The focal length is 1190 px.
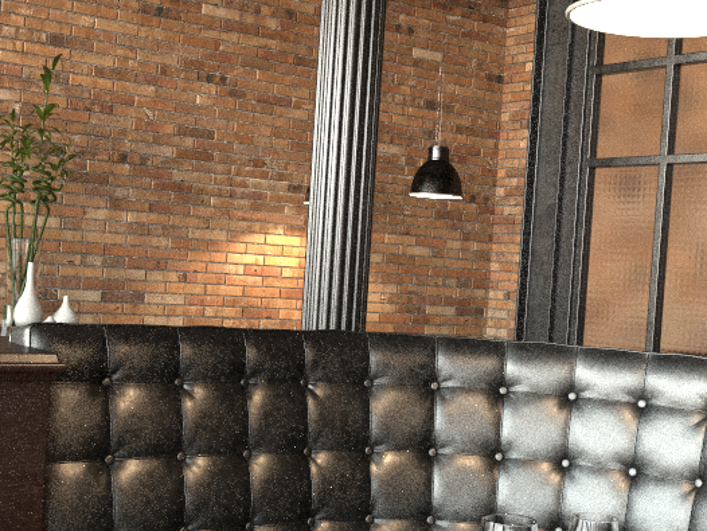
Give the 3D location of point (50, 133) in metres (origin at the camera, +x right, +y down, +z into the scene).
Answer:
(-1.76, -0.76, 7.02)

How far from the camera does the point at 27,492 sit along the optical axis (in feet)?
8.12

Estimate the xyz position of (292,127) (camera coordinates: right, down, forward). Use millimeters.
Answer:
(-415, -940, 8186)

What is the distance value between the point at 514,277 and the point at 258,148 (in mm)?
2278

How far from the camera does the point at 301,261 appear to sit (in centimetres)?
827

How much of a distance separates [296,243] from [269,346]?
17.4 ft

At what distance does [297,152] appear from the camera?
822cm

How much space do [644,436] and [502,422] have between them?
0.37m

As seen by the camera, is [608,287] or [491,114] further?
[491,114]

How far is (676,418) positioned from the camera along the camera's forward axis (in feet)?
9.58

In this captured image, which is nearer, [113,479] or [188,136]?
[113,479]

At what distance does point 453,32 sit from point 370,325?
229cm

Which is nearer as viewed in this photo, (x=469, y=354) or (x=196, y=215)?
(x=469, y=354)

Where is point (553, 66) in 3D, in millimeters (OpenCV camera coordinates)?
(680, -676, 4077)

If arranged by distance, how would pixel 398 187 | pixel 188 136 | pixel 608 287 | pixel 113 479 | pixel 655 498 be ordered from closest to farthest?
pixel 113 479 → pixel 655 498 → pixel 608 287 → pixel 188 136 → pixel 398 187

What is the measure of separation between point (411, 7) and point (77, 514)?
21.9 ft

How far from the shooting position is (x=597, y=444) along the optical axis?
301 cm

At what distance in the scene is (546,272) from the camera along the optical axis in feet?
13.3

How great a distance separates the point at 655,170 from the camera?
12.1 feet

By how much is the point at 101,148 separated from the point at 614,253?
4.38 m

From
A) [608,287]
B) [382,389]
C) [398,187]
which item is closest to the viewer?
[382,389]

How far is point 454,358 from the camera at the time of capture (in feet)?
10.3

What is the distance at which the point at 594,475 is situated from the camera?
2.99 metres
